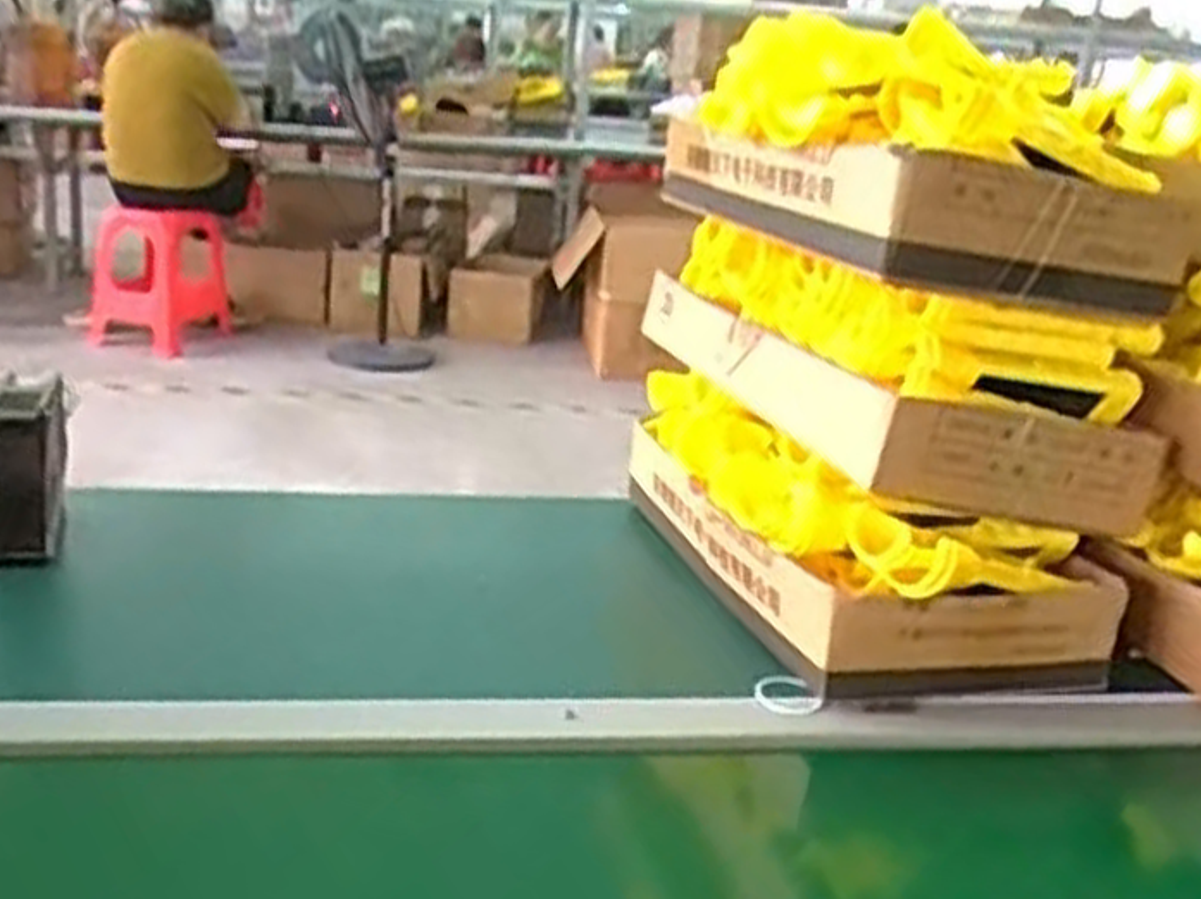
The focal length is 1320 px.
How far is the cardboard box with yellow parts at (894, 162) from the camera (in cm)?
93.1
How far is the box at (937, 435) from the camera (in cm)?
98.4
